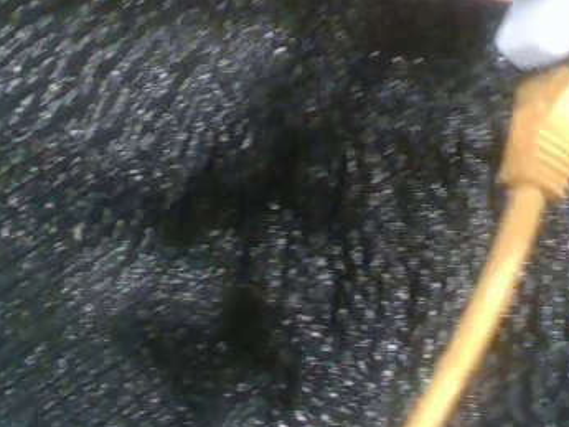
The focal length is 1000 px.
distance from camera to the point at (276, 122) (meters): 0.48
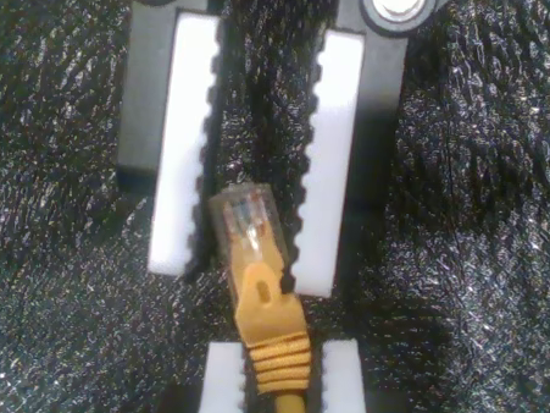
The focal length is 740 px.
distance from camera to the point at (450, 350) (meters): 0.36
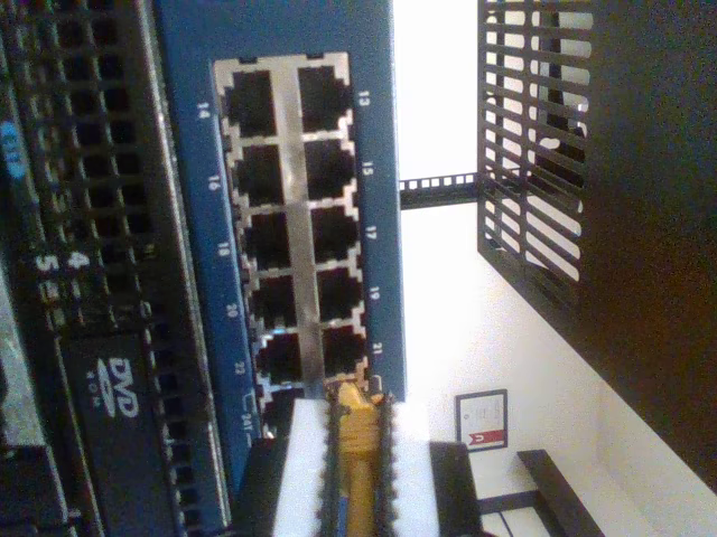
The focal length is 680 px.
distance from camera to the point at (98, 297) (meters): 0.13
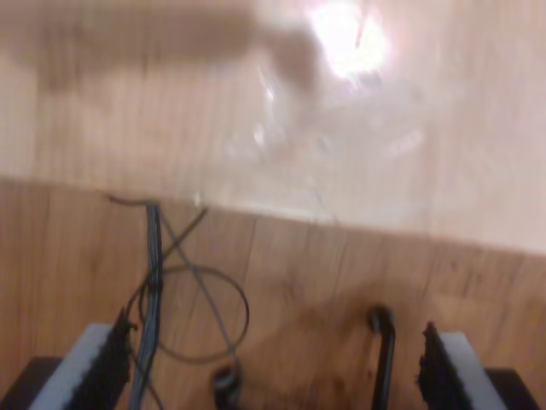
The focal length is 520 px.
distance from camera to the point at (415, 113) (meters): 0.25
